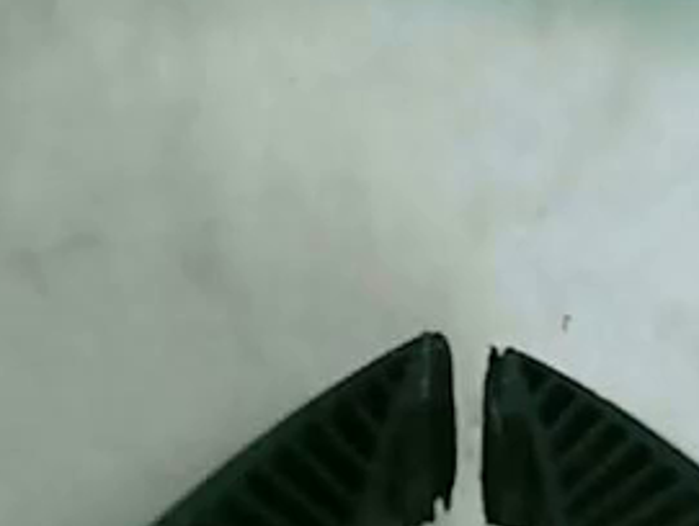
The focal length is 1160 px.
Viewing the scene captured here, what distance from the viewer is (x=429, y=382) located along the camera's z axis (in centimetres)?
13.3

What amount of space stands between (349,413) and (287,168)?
6.2cm

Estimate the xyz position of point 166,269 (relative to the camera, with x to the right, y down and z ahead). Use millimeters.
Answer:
(-27, 1, 183)

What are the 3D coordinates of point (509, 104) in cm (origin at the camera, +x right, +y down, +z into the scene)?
(2.5, -2.5, 18.0)

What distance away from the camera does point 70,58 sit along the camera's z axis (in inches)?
7.37

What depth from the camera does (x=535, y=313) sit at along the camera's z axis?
17.7 centimetres

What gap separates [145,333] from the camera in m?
0.183

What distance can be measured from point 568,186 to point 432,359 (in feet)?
0.174

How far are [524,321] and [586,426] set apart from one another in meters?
0.053

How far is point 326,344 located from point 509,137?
0.139ft

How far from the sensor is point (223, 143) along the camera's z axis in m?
0.184

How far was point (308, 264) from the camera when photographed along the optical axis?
18.1cm

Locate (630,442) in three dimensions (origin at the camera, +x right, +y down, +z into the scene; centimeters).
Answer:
(2.9, 1.9, 11.8)

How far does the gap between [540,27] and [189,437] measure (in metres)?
0.082

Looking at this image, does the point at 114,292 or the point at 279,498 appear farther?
the point at 114,292

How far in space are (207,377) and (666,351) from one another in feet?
0.229

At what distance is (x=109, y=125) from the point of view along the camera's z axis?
0.186 meters

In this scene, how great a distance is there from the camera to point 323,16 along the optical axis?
18.4 cm

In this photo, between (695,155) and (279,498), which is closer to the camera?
(279,498)

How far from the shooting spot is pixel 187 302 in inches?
7.18

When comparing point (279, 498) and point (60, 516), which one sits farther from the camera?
point (60, 516)
